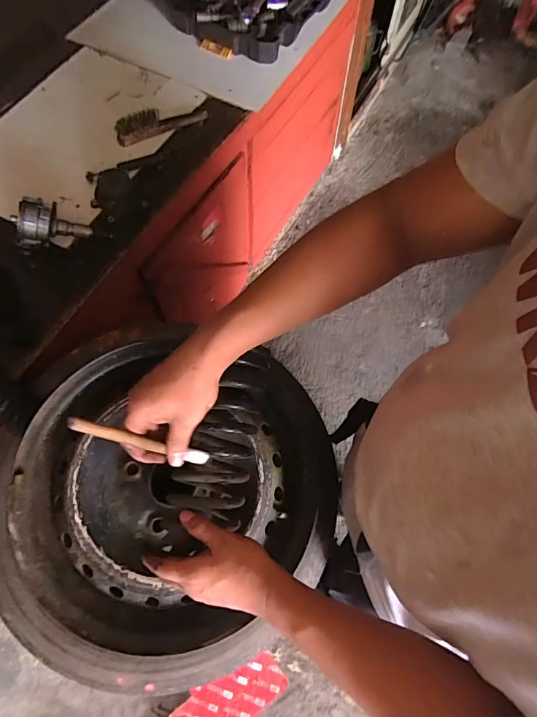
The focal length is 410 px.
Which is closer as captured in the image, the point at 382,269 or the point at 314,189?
the point at 382,269

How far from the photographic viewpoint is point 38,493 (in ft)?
1.713

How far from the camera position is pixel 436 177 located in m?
0.349

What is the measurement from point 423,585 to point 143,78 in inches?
46.37

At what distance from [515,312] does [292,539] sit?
409 millimetres

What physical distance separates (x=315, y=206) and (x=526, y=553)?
1713 millimetres

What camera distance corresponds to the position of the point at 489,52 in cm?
206.4

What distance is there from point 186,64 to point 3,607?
1272 mm

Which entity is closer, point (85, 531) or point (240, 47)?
point (85, 531)

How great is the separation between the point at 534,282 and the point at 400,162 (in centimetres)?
208.2

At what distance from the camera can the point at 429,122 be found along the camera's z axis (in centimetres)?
198.8

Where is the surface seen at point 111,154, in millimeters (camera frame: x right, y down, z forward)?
(-353, -458, 932)

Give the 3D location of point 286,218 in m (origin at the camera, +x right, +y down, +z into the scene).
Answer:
(0.073, -0.571, 1.694)

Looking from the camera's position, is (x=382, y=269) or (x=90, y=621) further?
(x=90, y=621)

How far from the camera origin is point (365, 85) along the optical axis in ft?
6.067

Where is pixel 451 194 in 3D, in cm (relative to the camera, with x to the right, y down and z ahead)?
(15.2, -13.6, 34.5)

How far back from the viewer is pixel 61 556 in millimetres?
518

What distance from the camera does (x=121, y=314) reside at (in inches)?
38.33

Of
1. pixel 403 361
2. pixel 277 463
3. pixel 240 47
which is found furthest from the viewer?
pixel 403 361

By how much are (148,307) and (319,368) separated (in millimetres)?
679

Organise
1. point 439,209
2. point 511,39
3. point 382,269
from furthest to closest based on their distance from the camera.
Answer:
1. point 511,39
2. point 382,269
3. point 439,209

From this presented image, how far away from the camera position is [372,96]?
1899 millimetres

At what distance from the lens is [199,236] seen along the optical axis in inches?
42.15
